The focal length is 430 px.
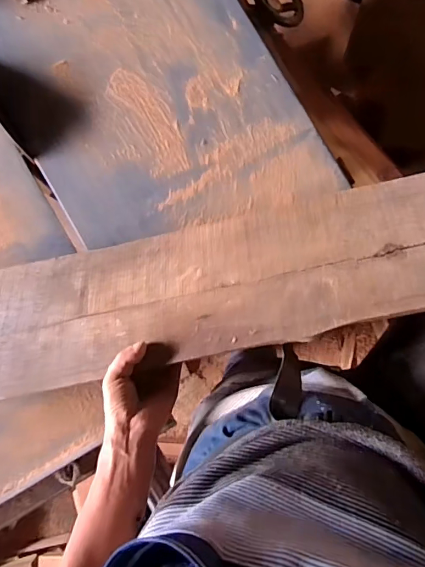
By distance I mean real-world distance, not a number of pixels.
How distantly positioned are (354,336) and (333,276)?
32.94 inches

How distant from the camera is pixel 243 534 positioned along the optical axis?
295 mm

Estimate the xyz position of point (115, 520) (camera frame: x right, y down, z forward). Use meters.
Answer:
(-0.099, 0.239, 0.476)

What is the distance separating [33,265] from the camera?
0.64 m

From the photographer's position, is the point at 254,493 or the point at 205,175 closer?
the point at 254,493

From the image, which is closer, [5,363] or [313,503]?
[313,503]

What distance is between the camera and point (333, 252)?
22.44 inches

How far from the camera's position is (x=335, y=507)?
0.33 meters

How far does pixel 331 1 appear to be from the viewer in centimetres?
94.6

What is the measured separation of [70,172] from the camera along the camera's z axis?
65.5 cm

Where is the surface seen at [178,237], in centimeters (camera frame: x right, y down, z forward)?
(-4.8, -7.0, 62.1)

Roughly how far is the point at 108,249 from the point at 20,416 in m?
0.29

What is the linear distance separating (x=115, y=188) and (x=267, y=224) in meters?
0.24

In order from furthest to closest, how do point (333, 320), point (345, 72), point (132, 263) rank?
point (345, 72) > point (132, 263) > point (333, 320)

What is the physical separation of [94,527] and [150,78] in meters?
0.58

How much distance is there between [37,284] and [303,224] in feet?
1.27

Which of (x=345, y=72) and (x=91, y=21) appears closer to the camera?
(x=91, y=21)

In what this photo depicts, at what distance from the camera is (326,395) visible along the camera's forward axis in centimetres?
47.7

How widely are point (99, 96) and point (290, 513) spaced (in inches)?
23.64

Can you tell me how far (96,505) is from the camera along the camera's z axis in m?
0.49

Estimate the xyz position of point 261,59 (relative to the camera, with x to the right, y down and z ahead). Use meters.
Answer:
(0.076, -0.345, 0.625)

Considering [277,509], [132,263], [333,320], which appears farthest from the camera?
[132,263]

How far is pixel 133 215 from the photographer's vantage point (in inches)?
25.84
